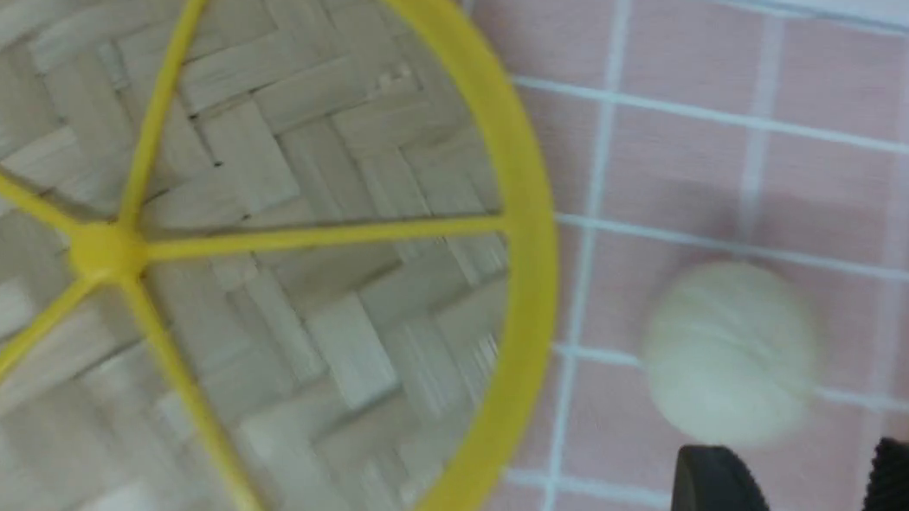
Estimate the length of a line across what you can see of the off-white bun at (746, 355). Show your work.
Real size ≈ 4.5 cm
Opposite edges: (644, 341), (818, 366)
Size in the image = √((818 - 644)² + (366 - 341)²) = 176 px
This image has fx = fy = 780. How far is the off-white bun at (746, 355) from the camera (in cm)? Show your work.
Distance = focal length × real size / size in the image = 780 × 4.5 / 176 = 19.9 cm
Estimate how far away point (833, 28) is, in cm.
23.8
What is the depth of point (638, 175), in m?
0.233
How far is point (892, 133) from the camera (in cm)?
23.7
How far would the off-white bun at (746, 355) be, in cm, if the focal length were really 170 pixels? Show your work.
Distance = focal length × real size / size in the image = 170 × 4.5 / 176 = 4.3 cm
